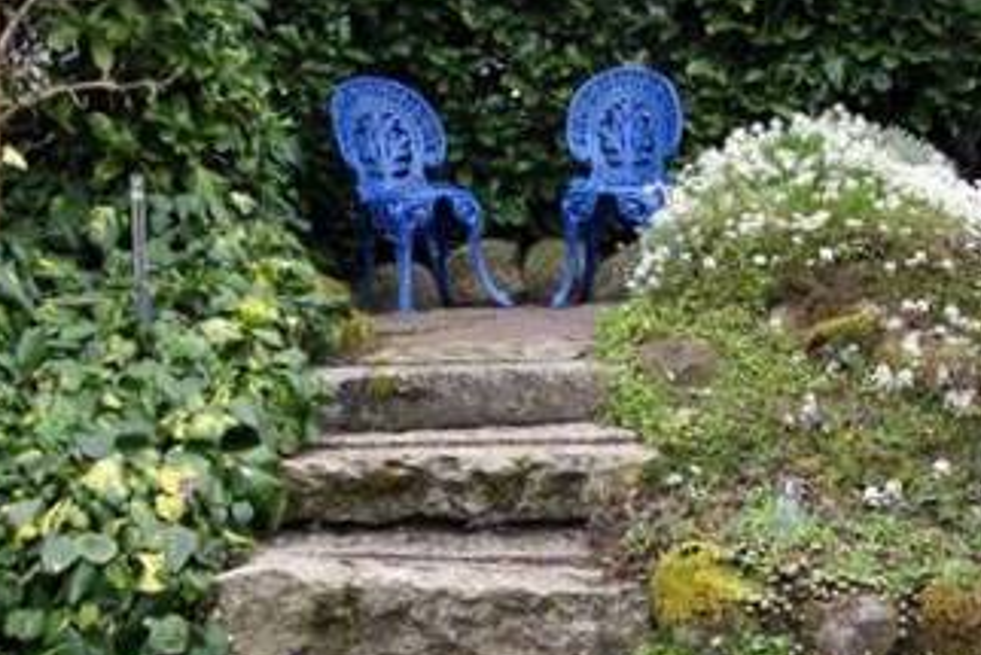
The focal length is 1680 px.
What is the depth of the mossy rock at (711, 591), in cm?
405.1
